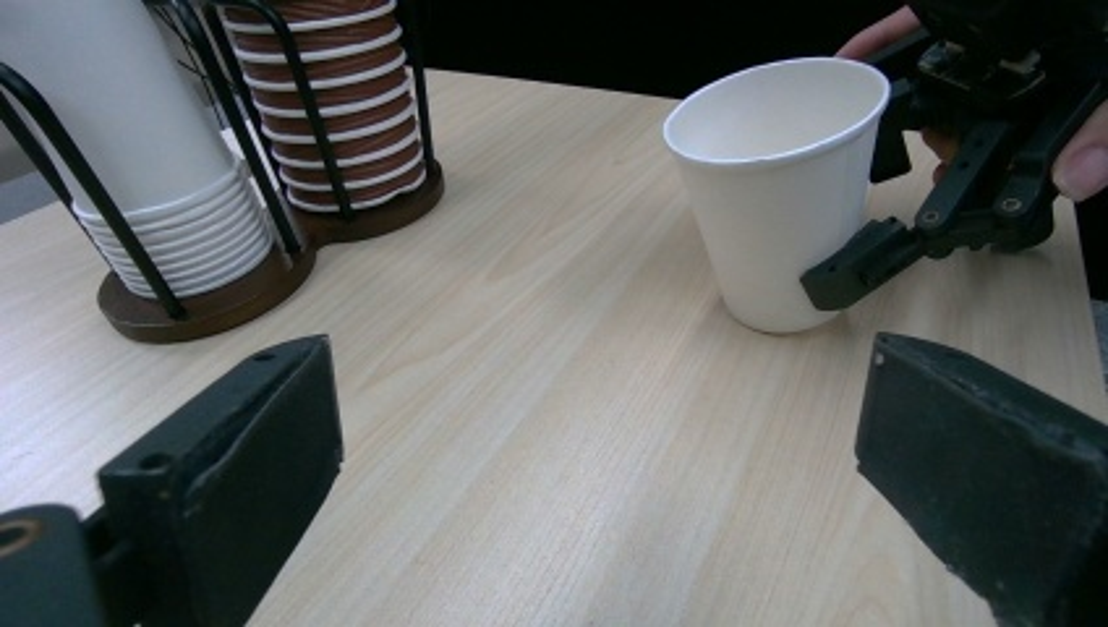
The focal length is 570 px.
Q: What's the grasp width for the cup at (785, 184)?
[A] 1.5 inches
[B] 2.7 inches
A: [B] 2.7 inches
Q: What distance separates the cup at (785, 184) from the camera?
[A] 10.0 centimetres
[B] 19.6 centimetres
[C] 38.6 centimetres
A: [B] 19.6 centimetres
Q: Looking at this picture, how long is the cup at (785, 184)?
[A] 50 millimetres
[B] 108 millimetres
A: [B] 108 millimetres
